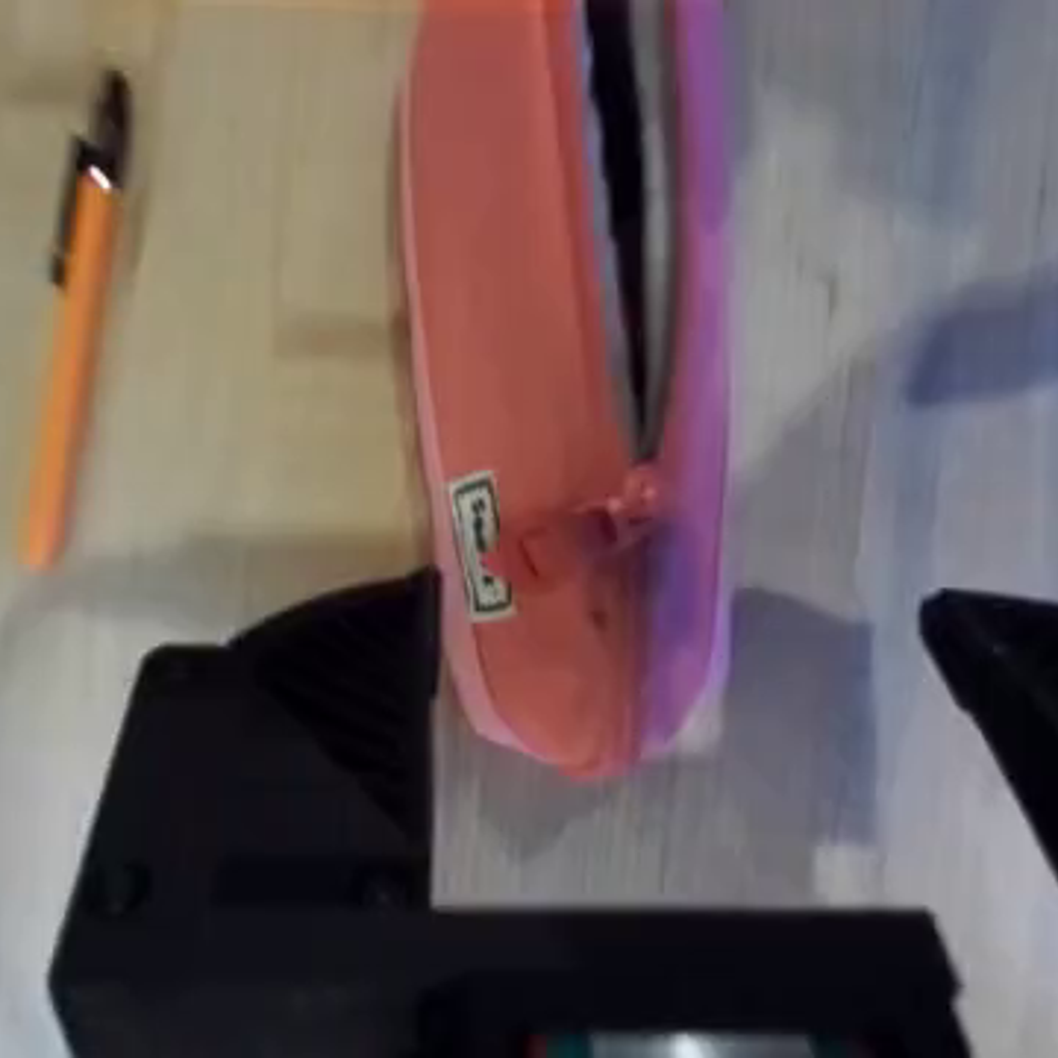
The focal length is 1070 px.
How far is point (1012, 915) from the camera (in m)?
0.313
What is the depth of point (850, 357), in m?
0.328
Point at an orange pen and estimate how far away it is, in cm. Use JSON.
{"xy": [89, 210], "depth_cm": 30.9}
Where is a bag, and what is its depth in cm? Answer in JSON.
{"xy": [559, 113], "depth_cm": 22.8}
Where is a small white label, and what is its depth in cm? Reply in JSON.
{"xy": [474, 489], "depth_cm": 26.0}
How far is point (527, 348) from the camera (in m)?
0.238
